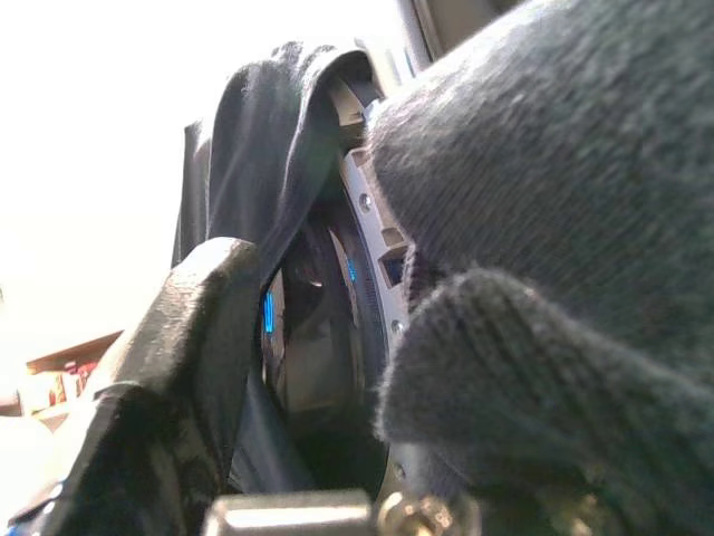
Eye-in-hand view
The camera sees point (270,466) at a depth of 29.5 cm.
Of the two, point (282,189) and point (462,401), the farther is point (282,189).
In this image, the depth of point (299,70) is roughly 31.8 cm.
